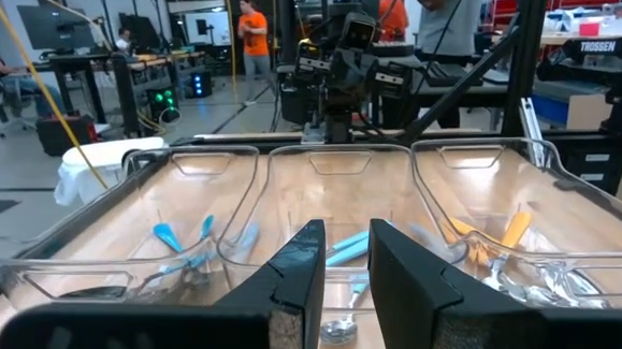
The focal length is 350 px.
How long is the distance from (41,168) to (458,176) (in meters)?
3.698

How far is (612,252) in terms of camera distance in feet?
1.273

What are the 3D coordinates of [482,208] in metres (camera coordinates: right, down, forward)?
(0.244, 0.049, 0.491)

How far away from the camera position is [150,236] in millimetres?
458

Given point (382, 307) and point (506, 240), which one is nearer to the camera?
point (382, 307)

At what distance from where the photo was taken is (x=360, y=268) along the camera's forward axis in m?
0.372

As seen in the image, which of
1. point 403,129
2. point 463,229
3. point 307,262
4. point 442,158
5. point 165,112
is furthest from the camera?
point 165,112

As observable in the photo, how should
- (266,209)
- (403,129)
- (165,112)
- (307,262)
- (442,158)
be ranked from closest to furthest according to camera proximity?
(307,262) → (266,209) → (442,158) → (403,129) → (165,112)

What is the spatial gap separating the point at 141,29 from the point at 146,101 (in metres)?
0.861

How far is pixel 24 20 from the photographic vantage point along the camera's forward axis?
11.136ft

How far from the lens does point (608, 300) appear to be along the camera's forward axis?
32.1 centimetres

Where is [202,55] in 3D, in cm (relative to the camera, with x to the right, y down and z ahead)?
(-139.7, -153.3, 448.8)

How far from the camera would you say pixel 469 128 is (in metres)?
0.817

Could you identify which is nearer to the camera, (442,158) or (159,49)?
(442,158)

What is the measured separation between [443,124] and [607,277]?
530mm

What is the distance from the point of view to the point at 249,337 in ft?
0.115

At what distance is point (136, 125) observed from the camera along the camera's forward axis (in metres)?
3.429

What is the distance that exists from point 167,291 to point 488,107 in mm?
760

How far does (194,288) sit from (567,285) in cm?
37.7

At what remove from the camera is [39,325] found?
35 mm

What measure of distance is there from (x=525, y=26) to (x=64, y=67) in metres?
4.037

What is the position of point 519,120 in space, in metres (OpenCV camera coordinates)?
(0.424, -0.109, 0.703)

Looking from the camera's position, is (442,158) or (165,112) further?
(165,112)
